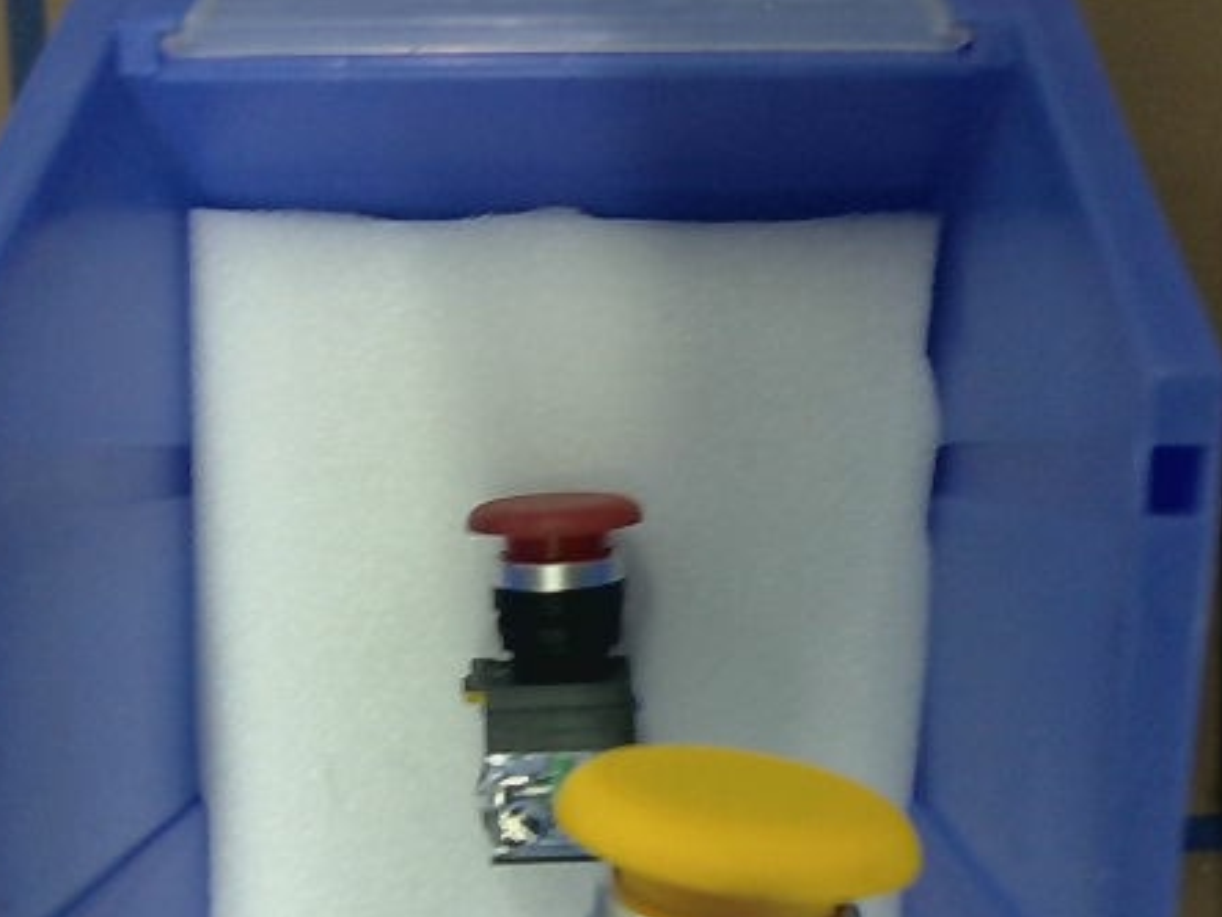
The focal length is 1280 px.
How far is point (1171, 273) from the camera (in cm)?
19.8
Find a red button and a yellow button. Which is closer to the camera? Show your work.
Red button: at (554, 524), depth ≈ 26.2 cm
Yellow button: at (741, 846), depth ≈ 13.9 cm
Compare the depths: 13.9 < 26.2
Closer to the camera: yellow button
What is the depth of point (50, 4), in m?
0.315
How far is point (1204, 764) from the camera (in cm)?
33.2
